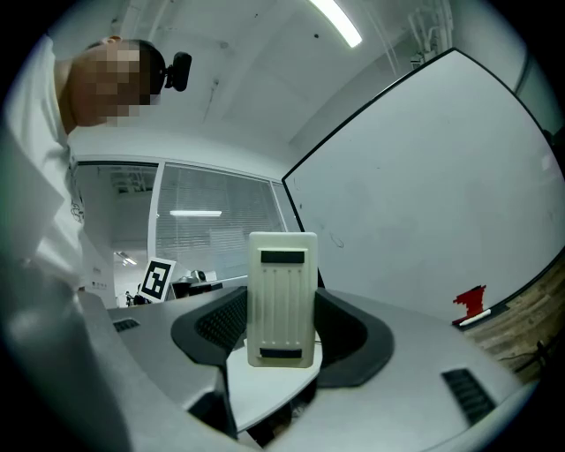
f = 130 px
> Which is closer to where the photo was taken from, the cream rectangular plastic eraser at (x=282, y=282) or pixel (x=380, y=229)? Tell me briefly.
The cream rectangular plastic eraser at (x=282, y=282).
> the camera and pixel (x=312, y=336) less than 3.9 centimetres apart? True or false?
False.
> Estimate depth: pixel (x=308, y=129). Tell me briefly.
244.4 centimetres.
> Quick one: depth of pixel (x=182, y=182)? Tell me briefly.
I'd estimate 100.0 centimetres.
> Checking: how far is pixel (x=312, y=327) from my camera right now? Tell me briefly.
8.0 centimetres or so.
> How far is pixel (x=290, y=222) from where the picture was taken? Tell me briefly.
Close to 166.6 centimetres.
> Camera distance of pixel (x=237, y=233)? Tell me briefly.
That's 117.9 centimetres.
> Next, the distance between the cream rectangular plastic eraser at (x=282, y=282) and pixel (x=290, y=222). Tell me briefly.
Around 157.9 centimetres.
